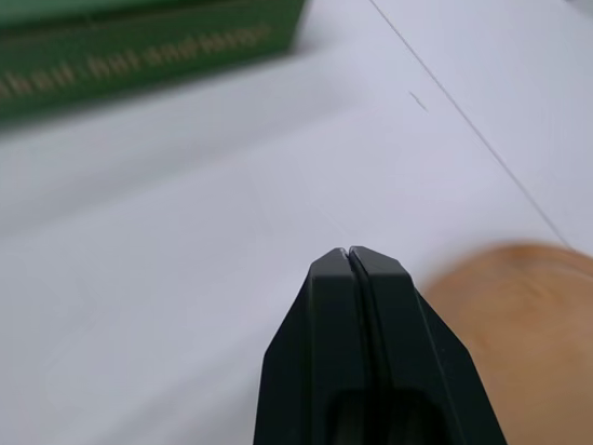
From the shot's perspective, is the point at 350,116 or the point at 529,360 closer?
the point at 529,360

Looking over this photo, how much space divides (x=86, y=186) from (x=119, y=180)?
0.015 m

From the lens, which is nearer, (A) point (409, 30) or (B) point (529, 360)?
(B) point (529, 360)

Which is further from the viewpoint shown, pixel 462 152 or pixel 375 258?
pixel 462 152

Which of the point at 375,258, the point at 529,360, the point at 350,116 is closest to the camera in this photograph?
the point at 375,258

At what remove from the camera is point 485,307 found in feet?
0.690

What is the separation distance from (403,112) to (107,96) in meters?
0.180

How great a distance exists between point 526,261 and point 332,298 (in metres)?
0.199

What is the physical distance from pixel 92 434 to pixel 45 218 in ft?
0.320

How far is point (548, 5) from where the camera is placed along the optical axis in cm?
38.0

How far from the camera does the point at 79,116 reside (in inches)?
8.71

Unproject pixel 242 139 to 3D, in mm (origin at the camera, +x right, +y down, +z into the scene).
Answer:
(-30, -47, 239)

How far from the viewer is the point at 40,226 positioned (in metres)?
0.198

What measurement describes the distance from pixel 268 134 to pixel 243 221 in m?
0.056

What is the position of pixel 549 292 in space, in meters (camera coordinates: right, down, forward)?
(0.139, 0.038, 0.223)

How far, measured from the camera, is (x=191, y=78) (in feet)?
0.803

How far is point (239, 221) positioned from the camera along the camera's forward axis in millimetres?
221

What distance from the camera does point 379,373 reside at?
0.199ft

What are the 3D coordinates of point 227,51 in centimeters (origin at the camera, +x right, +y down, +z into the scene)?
(-3.9, -9.6, 23.8)

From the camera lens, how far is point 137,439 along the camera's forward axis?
0.174 metres

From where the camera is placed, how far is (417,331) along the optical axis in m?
0.065

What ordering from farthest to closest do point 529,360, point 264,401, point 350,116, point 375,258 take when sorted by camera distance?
point 350,116 → point 529,360 → point 375,258 → point 264,401

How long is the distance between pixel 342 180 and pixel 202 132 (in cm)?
8.4
